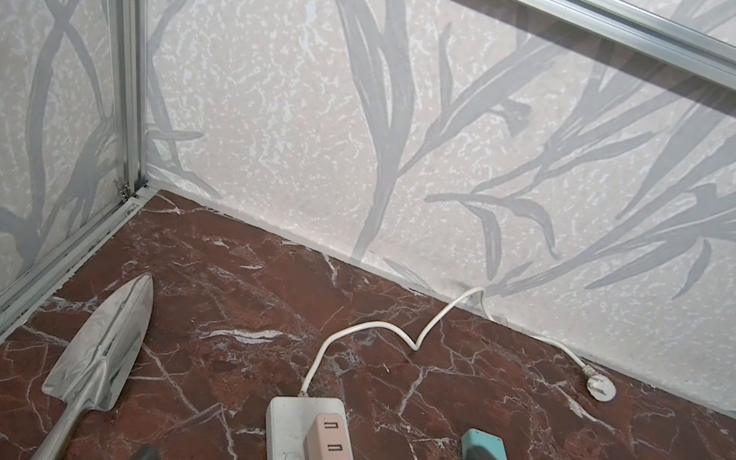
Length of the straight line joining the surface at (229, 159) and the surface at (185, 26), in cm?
17.8 cm.
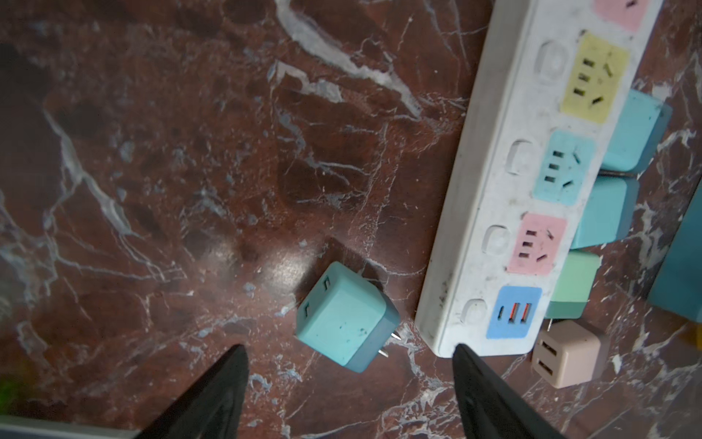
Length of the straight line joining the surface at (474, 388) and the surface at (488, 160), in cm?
9.5 cm.
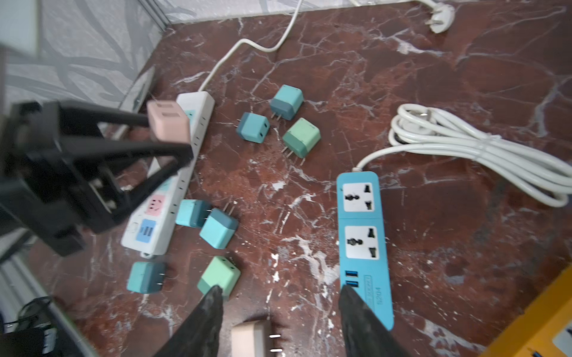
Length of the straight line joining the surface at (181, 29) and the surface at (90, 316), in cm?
69.1 cm.
